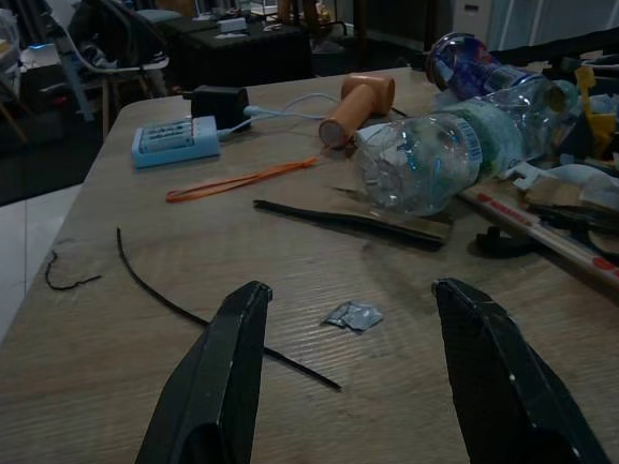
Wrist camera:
How far away from the viewer does the point at x=409, y=149 sit (millimetres)?
256
Which of these two is further from the camera: the point at x=481, y=277, the point at x=113, y=454?
point at x=481, y=277
Need to know the nearer one: the point at x=371, y=447 or the point at x=30, y=319.
point at x=371, y=447
Please estimate how far the point at x=371, y=447 lies from the point at x=481, y=277. Report lengths in millimetres.
130
500 mm — is the point at x=359, y=357 closer than that to the camera?
Yes.
Find the distance between the point at x=500, y=109 and the camera. Report lengths in millimetres.
294
